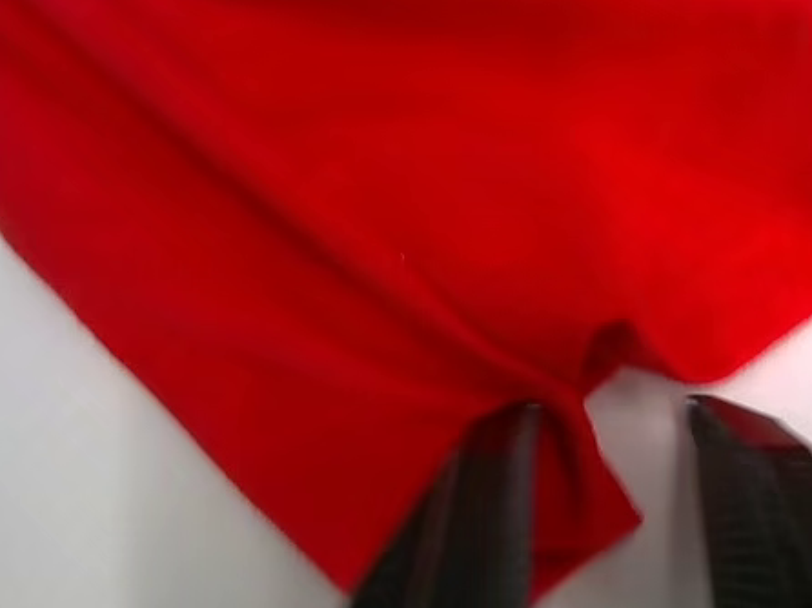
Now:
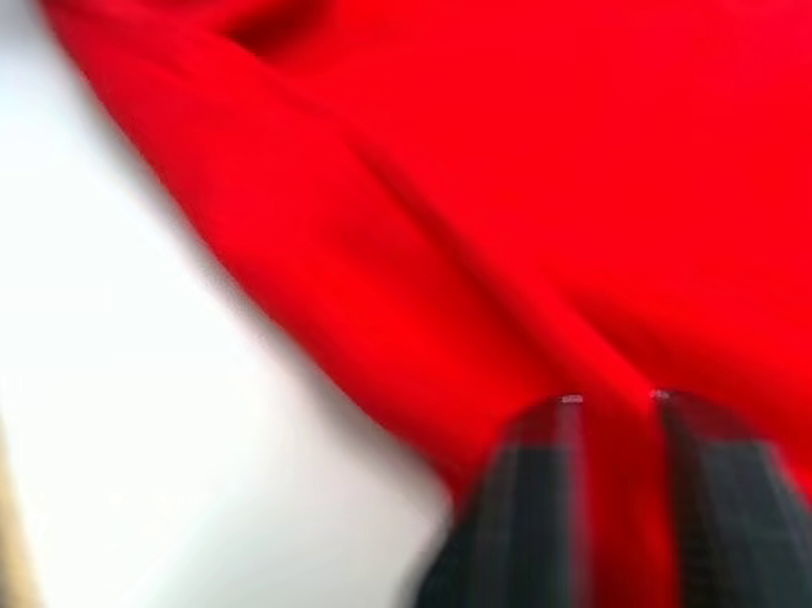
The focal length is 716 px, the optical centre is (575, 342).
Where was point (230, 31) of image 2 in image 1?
out of view
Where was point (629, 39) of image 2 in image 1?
out of view
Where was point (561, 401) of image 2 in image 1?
on the gripper
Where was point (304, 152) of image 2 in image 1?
out of view
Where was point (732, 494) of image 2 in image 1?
on the gripper
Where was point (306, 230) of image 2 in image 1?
out of view
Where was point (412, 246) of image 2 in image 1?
out of view
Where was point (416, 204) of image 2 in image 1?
out of view
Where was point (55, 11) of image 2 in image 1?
out of view
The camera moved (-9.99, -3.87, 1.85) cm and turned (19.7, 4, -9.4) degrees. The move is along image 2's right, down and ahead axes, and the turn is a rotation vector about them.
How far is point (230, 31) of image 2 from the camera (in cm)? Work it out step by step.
Match in image 1: out of view, so can't triangulate
Depth by eye ≈ 18.0 cm
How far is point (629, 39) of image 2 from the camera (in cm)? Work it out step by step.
Match in image 1: out of view, so can't triangulate
Depth by eye ≈ 20.2 cm
